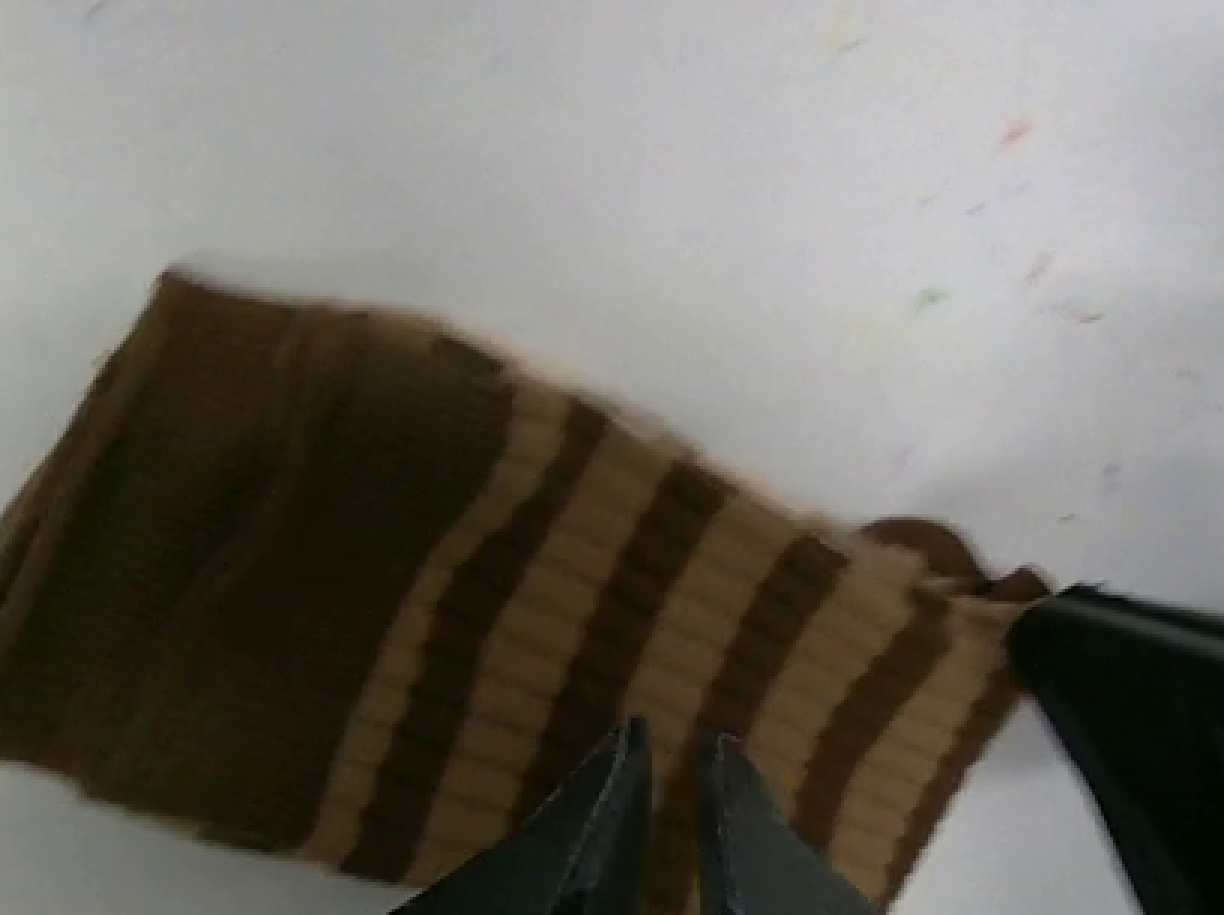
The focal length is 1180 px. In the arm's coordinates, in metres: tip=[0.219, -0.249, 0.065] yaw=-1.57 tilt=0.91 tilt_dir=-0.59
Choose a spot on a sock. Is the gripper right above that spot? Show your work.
Sock: at (456, 611)
Going straight down, the gripper lands at: (541, 699)
Error right in the image: about -0.014 m
Error up in the image: about 0.015 m
Image right, in the arm's axes = (cos(yaw), sin(yaw)) = (cos(-1.57), sin(-1.57)) = (0.001, -1.000)
Image up, in the arm's axes = (-sin(yaw), cos(yaw)) = (1.000, 0.001)
Move = error right * image right + error up * image up = -0.014 * (0.001, -1.000) + 0.015 * (1.000, 0.001) = (0.015, 0.014) m
Goal = tip + move = (0.219, -0.249) + (0.015, 0.014) = (0.234, -0.235) m
Length of the move = sqrt(0.015^2 + 0.014^2) = 0.021 m
Lined up (within 0.02 m)? 0.021 >= 0.02, so no
